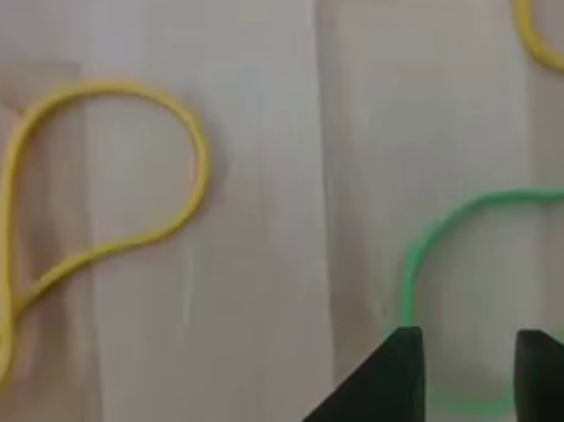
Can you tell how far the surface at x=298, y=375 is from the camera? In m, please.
0.134 meters

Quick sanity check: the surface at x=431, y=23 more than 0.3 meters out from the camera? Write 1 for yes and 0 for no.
0

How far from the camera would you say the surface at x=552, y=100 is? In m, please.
0.141 meters

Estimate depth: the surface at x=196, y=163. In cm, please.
13.3 centimeters

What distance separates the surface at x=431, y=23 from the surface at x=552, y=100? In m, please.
0.032 meters

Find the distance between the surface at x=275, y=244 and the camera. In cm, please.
13.4 centimeters

